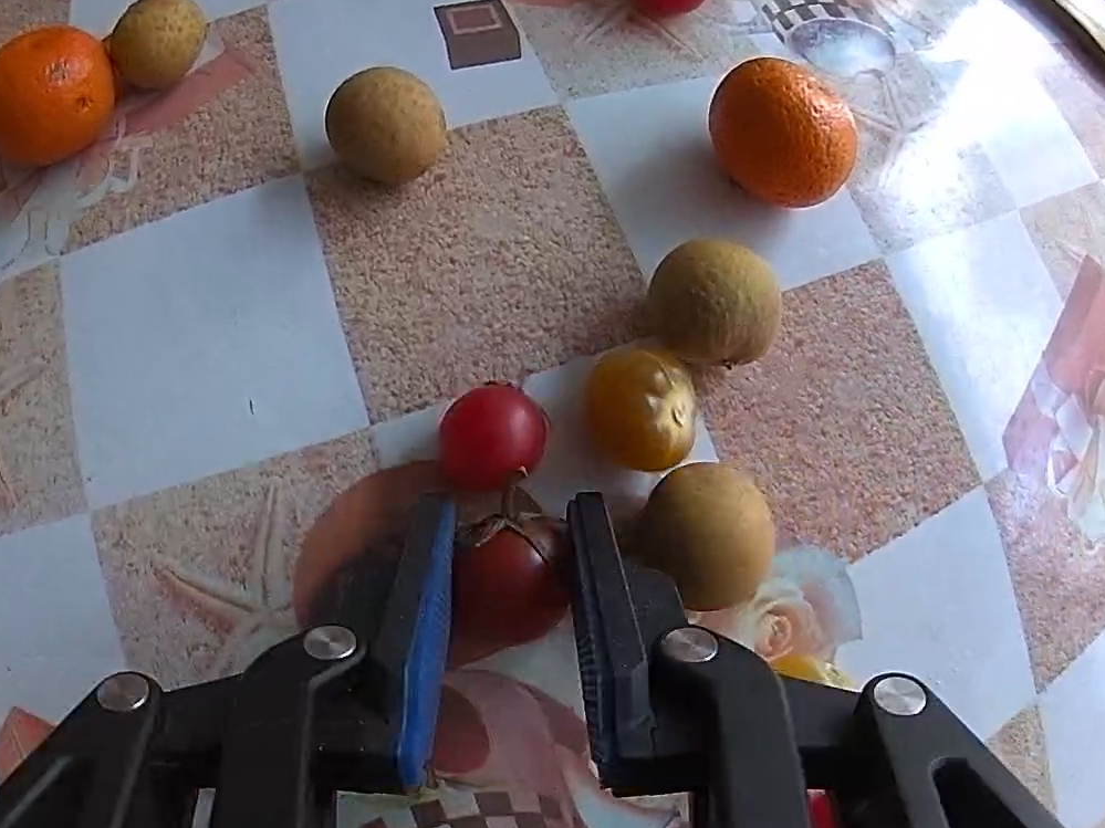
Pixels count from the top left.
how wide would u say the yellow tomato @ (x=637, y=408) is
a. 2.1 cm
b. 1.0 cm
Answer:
a.
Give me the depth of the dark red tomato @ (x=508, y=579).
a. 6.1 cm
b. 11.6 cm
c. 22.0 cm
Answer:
b.
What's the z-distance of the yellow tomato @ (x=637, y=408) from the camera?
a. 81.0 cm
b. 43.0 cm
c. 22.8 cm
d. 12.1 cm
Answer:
d.
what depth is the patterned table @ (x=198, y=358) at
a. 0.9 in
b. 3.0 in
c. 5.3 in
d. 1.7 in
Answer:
c.
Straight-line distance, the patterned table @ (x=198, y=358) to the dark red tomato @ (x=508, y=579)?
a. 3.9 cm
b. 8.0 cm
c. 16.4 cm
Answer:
b.
